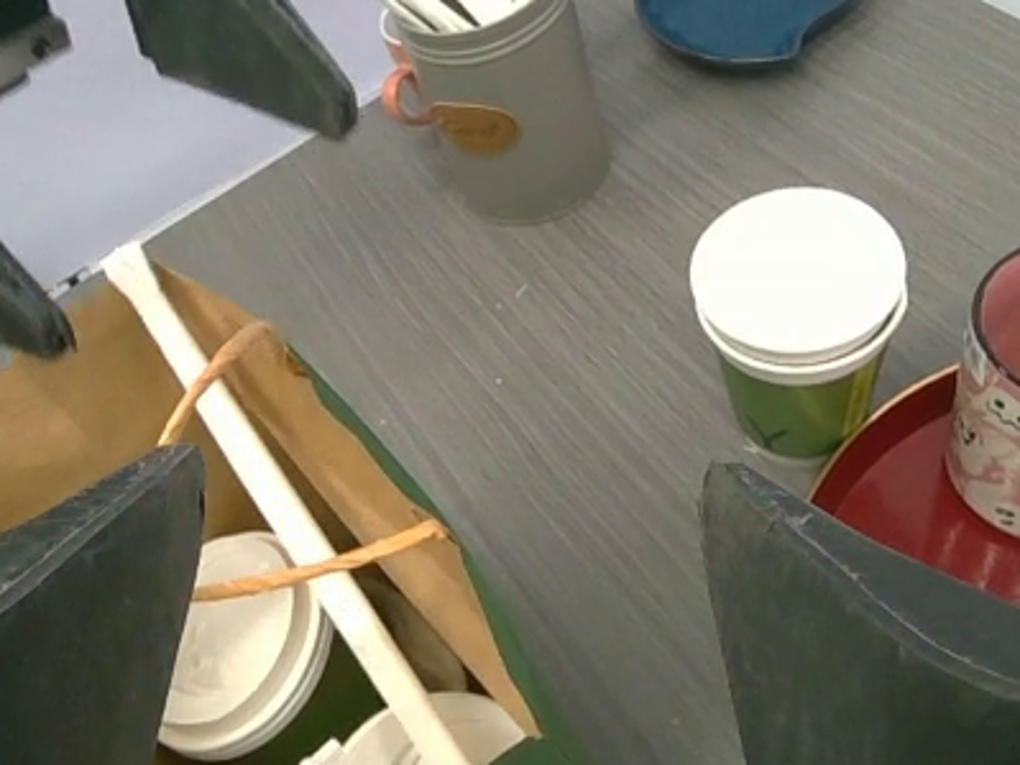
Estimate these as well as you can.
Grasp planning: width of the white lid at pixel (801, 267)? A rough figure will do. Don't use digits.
Nine centimetres.
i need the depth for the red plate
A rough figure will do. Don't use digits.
Forty-nine centimetres.
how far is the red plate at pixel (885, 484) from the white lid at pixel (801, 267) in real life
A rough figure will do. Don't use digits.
Thirteen centimetres.
